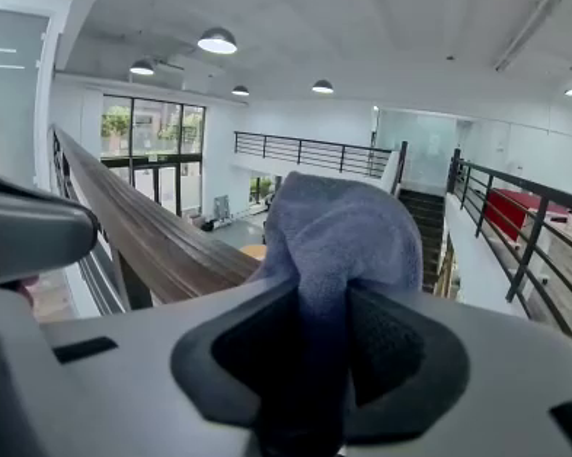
Depth to the point at 341,60, please.
[1] 7.1 m
[2] 4.8 m
[3] 10.4 m
Answer: [2] 4.8 m
Guess how far the point at 223,173 is from the lens.
[1] 37.1 m
[2] 8.6 m
[3] 17.9 m
Answer: [2] 8.6 m
If you measured straight from the point at 226,182 to the point at 150,29 with a ruler, what would you get?
[1] 4.1 m
[2] 6.0 m
Answer: [2] 6.0 m
Range to the point at 226,182?
[1] 35.9 m
[2] 22.5 m
[3] 8.9 m
[4] 14.1 m
Answer: [3] 8.9 m
